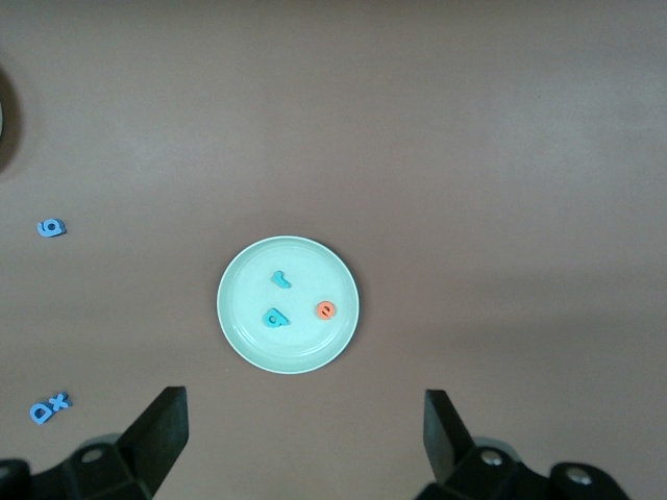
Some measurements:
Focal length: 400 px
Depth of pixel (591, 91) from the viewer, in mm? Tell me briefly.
Pixel (591, 91) is at a depth of 536 millimetres.
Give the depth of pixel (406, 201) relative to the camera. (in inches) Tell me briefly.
From the viewpoint of this photo, pixel (406, 201) is 22.2 inches away.
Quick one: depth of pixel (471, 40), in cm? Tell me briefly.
The distance from the camera to pixel (471, 40) is 53.2 centimetres.
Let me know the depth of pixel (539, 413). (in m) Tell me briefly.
Pixel (539, 413) has a depth from the camera of 0.598 metres.
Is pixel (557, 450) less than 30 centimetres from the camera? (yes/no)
no
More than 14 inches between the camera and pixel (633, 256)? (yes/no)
yes
